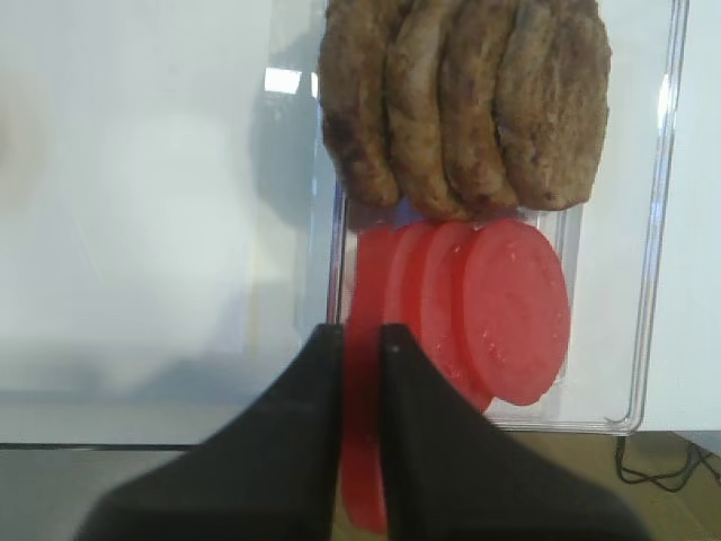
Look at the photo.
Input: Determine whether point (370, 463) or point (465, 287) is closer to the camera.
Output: Out of point (370, 463) and point (465, 287), closest to the camera is point (370, 463).
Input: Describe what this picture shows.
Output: A dark gripper reaches over a clear container on a white surface, with a row of browned, meat-like pieces and a row of round red slices in the container.
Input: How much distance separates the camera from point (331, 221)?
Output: From the viewpoint of this photo, point (331, 221) is 9.8 inches away.
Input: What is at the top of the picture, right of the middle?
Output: It is a row of browned pieces that look like sausages or meat patties.
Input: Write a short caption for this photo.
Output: Gripper over red slices and browned pieces
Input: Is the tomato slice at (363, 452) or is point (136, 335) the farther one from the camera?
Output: Of the tomato slice at (363, 452) and point (136, 335), the camera is farther from point (136, 335).
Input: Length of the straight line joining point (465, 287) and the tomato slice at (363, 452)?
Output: The distance from point (465, 287) to the tomato slice at (363, 452) is 4.3 inches.
